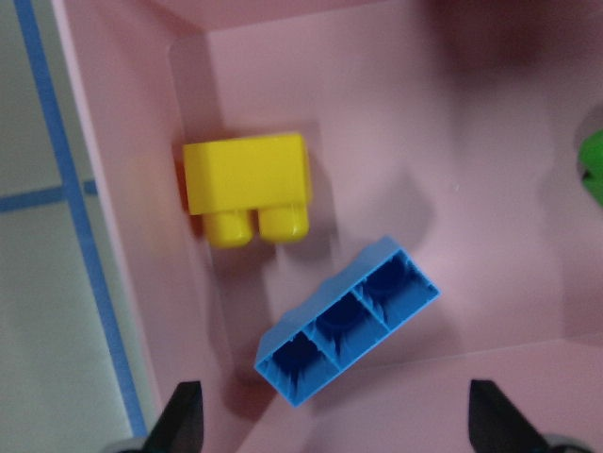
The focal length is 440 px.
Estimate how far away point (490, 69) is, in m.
0.27
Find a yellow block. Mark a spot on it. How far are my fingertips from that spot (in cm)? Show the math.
Where the fingertips would meet: pixel (337, 384), depth ≈ 16.0 cm
Yellow block: pixel (237, 176), depth ≈ 24.7 cm
Forward = object depth - fingertip depth = 24.7 - 16.0 = 8.7 cm
Right of the fingertips ≈ -5.0 cm
Down from the fingertips ≈ -8.6 cm
Distance = sqrt(forward^2 + right^2 + down^2) = sqrt(8.7^2 + (-5.0)^2 + (-8.6)^2) = 13.2 cm
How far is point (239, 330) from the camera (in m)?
0.30
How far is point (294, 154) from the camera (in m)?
0.25
